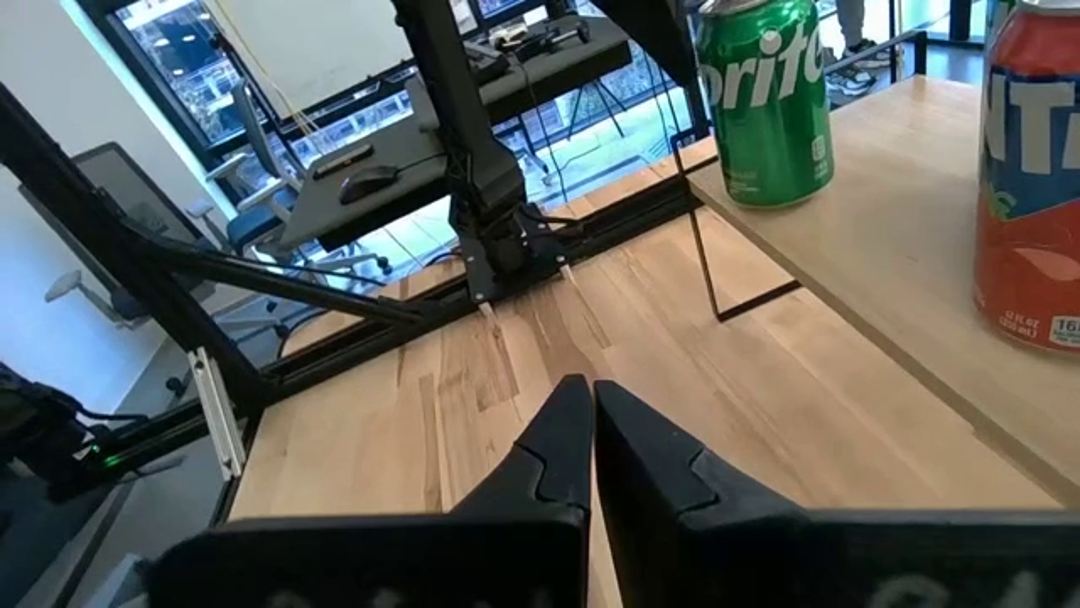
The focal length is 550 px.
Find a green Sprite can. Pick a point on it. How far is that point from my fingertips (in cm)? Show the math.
Where the fingertips would meet: pixel (603, 397), depth ≈ 10.9 cm
Green Sprite can: pixel (760, 43), depth ≈ 28.6 cm
Forward = object depth − fingertip depth = 28.6 − 10.9 = 17.7 cm
Right of the fingertips ≈ 10.0 cm
Down from the fingertips ≈ -15.6 cm
Distance = √(forward² + right² + down²) = √(17.7² + 10.0² + (-15.6)²) = 25.6 cm
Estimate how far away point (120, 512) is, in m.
2.143
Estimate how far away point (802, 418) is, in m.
0.393
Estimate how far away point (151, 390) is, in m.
2.856
